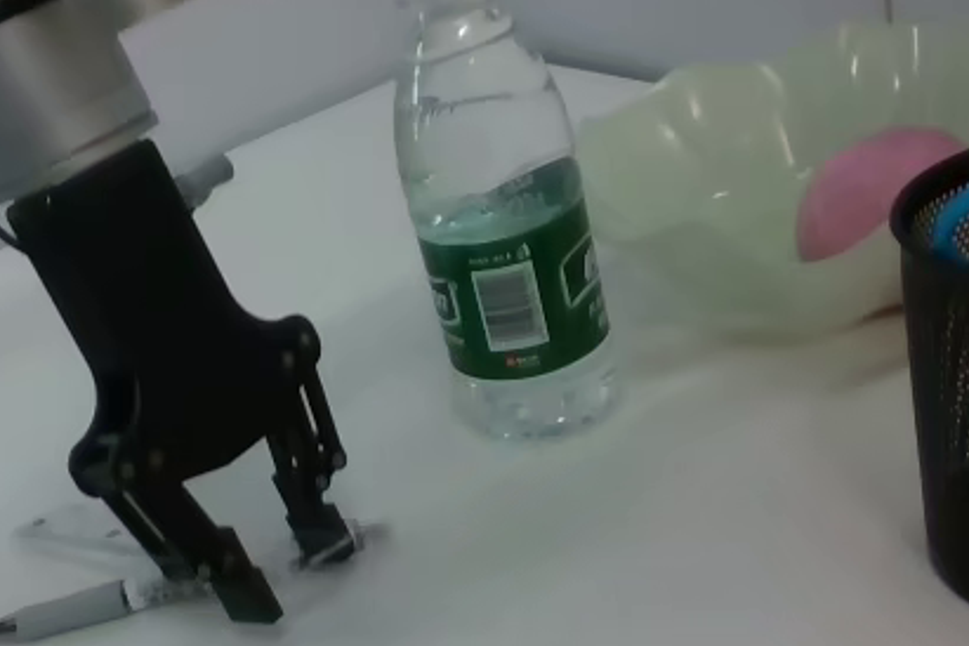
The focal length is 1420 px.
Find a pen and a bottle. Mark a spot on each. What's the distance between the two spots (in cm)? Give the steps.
Pen: pixel (74, 611), depth ≈ 49.3 cm
Bottle: pixel (508, 213), depth ≈ 47.4 cm
Difference in the image plane ≈ 20.0 cm
Depth difference = 49.3 - 47.4 = 1.9 cm
Total distance = sqrt(difference in the image plane^2 + depth difference^2) = sqrt(20.0^2 + 1.9^2) = 20.1 cm
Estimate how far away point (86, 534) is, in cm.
55.4
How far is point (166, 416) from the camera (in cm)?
40.4
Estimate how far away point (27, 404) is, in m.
0.678
